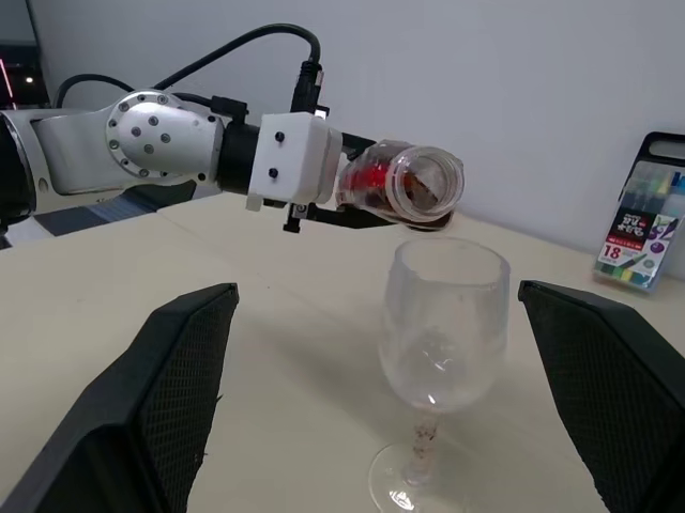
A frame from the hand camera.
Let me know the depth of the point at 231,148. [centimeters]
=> Around 25.8 cm.
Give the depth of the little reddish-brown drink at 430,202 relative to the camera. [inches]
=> Around 8.3 in.
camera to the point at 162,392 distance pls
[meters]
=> Around 0.063 m.
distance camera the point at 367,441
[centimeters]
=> Around 31.5 cm.
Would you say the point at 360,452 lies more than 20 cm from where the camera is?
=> Yes.
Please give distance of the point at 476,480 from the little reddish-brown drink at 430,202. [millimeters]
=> Around 202 mm.
